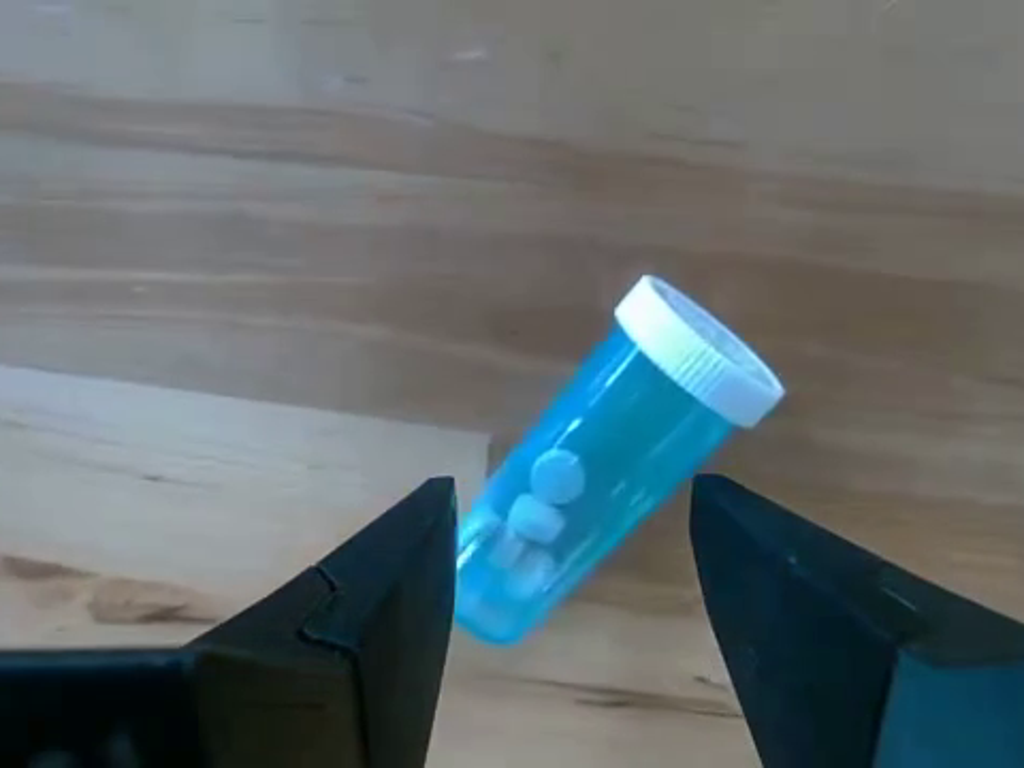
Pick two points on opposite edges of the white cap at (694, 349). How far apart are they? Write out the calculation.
Real size ≈ 2.6 cm
Edges: (626, 294), (768, 410)
Size in the image = √((768 - 626)² + (410 - 294)²) = 183 px
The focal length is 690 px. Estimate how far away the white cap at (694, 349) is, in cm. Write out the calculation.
Depth = focal length × real size / size in the image = 690 × 2.6 / 183 = 9.8 cm
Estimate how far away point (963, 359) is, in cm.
11.1
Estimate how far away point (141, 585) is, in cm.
14.7
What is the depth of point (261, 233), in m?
0.12
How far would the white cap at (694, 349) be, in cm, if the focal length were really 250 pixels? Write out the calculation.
Depth = focal length × real size / size in the image = 250 × 2.6 / 183 = 3.6 cm
